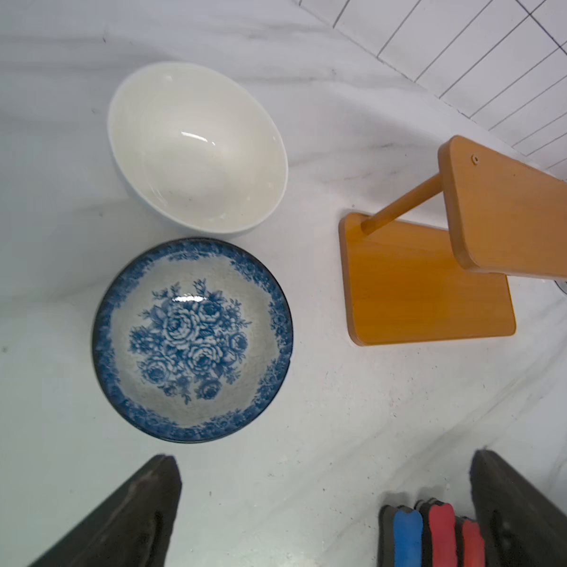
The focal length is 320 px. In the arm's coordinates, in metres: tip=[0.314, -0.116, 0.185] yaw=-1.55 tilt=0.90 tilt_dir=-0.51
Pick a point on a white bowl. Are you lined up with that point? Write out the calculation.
White bowl: at (196, 144)
Spot straight below the gripper: (204, 420)
Error right in the image ≈ -0.016 m
Error up in the image ≈ 0.204 m
Image right, in the arm's axes = (cos(yaw), sin(yaw)) = (cos(-1.55), sin(-1.55)) = (0.021, -1.000)
Image up, in the arm's axes = (-sin(yaw), cos(yaw)) = (1.000, 0.021)
Move = error right × image right + error up × image up = -0.016 × (0.021, -1.000) + 0.204 × (1.000, 0.021) = (0.204, 0.020) m
Target = tip + move = (0.314, -0.116) + (0.204, 0.020) = (0.518, -0.096) m
Length of the move = √(0.204² + 0.020²) = 0.205 m
Lined up (within 0.02 m)? 0.205 ≥ 0.02, so no
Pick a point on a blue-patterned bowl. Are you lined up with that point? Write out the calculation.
Blue-patterned bowl: at (193, 322)
Spot straight below the gripper: (204, 420)
Error right in the image ≈ -0.005 m
Error up in the image ≈ 0.063 m
Image right, in the arm's axes = (cos(yaw), sin(yaw)) = (cos(-1.55), sin(-1.55)) = (0.021, -1.000)
Image up, in the arm's axes = (-sin(yaw), cos(yaw)) = (1.000, 0.021)
Move = error right × image right + error up × image up = -0.005 × (0.021, -1.000) + 0.063 × (1.000, 0.021) = (0.063, 0.006) m
Target = tip + move = (0.314, -0.116) + (0.063, 0.006) = (0.377, -0.110) m
Length of the move = √(0.063² + 0.006²) = 0.063 m
Lined up (within 0.02 m)? 0.063 ≥ 0.02, so no
